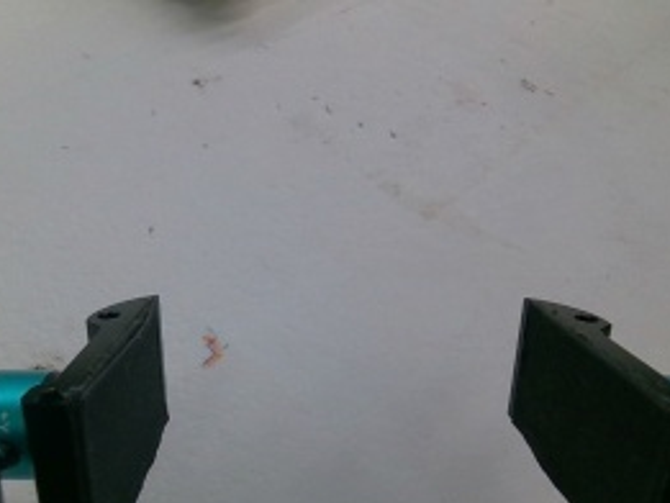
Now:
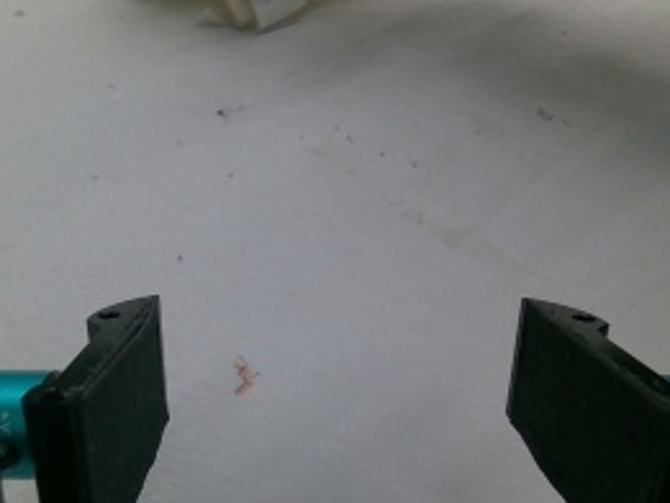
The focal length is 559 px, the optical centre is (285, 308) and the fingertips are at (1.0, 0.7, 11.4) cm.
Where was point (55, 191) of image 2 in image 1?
[24, 161]
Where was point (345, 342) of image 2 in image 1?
[318, 315]
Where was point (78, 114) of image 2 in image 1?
[50, 83]
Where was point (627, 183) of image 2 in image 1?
[610, 155]
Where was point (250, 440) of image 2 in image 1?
[219, 413]
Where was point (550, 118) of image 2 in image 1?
[533, 89]
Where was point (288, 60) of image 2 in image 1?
[268, 28]
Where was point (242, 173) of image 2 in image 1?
[218, 143]
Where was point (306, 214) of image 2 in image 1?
[281, 185]
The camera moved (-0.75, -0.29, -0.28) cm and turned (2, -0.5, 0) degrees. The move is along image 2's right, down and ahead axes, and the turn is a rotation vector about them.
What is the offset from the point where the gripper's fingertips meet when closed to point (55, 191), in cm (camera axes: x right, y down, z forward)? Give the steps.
Match in image 1: (24, 161)
Lens distortion: small
With the camera's turn undone = (24, 161) rotated by (-2, 0.5, 0) degrees = (32, 182)
Parallax in x = 32 - 55 = -23 px
Pixels from centre = 32 - 285 = -253 px
Depth = (focal length * move right - pixels from centre * move ahead) / parallax = (559 * (-0.75) - (-253) * (-0.28)) / (-23) = (-419.25 - 70.84) / (-23) = -490.09 / (-23) = 21.3 cm
Right of the camera = (x - centre x) * depth / focal length = (55 - 285) * 21.3 / 559 = -8.8 cm
Down from the camera = (y - centre y) * depth / focal length = (191 - 308) * 21.3 / 559 = -4.5 cm
Offset = (right, down, depth) - fingertips = (-8.8, -4.5, 21.3) - (1.0, 0.7, 11.4) = (-9.8, -5.2, 9.9) cm
Would closing now pinch that exact spot? no
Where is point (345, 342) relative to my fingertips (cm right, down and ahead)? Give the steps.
Match in image 1: (318, 315)
Lens distortion: small
With the camera's turn undone = (318, 315) rotated by (-2, 0.5, 0) degrees = (323, 335)
Parallax in x = 323 - 345 = -22 px
Pixels from centre = 323 - 285 = 38 px
Depth = (focal length * move right - pixels from centre * move ahead) / parallax = (559 * (-0.75) - 38 * (-0.28)) / (-22) = (-419.25 - (-10.64)) / (-22) = -408.61 / (-22) = 18.6 cm
Right of the camera = (x - centre x) * depth / focal length = (345 - 285) * 18.6 / 559 = 2.0 cm
Down from the camera = (y - centre y) * depth / focal length = (342 - 308) * 18.6 / 559 = 1.1 cm
Offset = (right, down, depth) - fingertips = (2.0, 1.1, 18.6) - (1.0, 0.7, 11.4) = (1.0, 0.4, 7.2) cm
Would closing now pinch that exact spot? no
